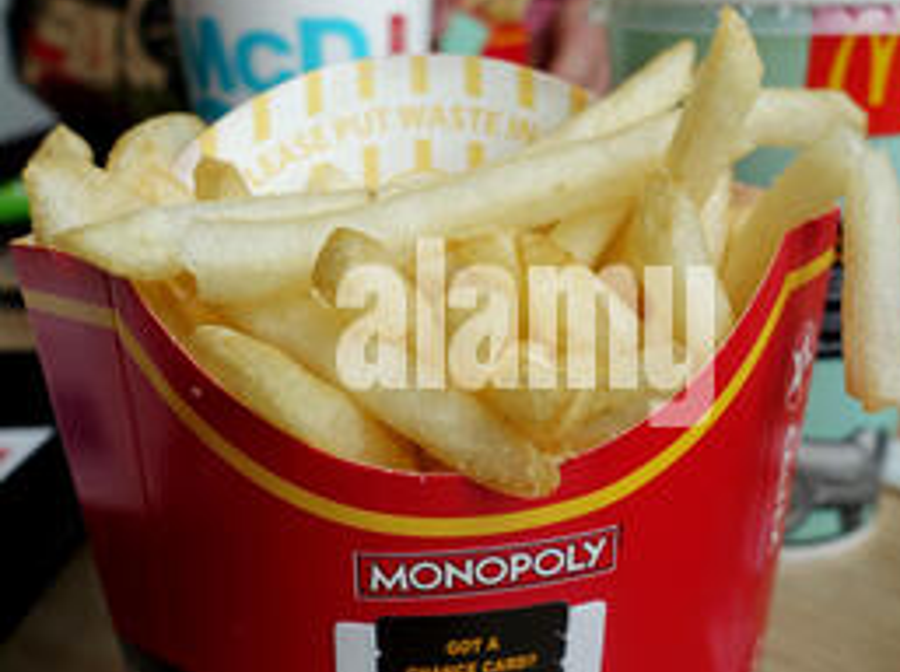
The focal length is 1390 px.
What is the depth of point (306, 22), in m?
0.418
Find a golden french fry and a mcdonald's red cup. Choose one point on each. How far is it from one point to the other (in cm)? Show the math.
Golden french fry: pixel (404, 218), depth: about 20.8 cm
Mcdonald's red cup: pixel (425, 589), depth: about 20.8 cm
Offset across the image: about 5.6 cm
Depth offset = 20.8 - 20.8 = 0.0 cm
Distance = sqrt(offset across the image^2 + depth offset^2) = sqrt(5.6^2 + 0.0^2) = 5.6 cm
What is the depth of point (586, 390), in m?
0.192
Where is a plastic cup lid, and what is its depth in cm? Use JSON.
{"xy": [803, 5], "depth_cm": 31.4}
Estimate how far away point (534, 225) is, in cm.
21.9
